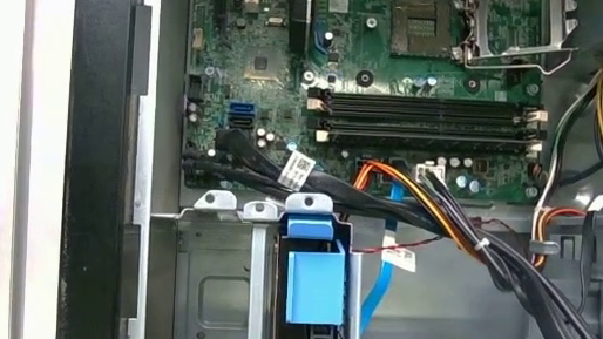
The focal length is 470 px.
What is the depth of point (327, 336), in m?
0.174
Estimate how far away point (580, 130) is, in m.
0.330
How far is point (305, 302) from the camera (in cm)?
17.0
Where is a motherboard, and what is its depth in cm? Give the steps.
Position in the image: (327, 31)
Opposite edges: (189, 59), (520, 62)
Apparent size = √((520 - 189)² + (62 - 59)²) = 331 px
True size ≈ 22.4 cm
Depth = focal length × true size / apparent size = 470 × 22.4 / 331 = 31.8 cm
